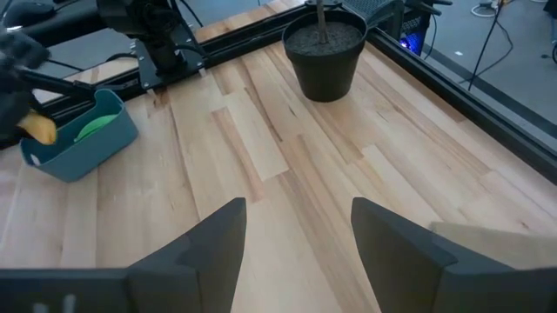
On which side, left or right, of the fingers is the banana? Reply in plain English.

For the banana, it's left.

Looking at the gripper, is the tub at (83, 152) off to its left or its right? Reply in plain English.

Should be left.

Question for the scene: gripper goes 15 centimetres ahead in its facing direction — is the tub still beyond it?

Yes.

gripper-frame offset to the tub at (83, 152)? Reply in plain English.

Move 29.2 centimetres to the left, 7.9 centimetres down and 28.8 centimetres forward.

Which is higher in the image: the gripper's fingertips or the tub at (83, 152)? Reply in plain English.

The tub at (83, 152) is higher in the image.

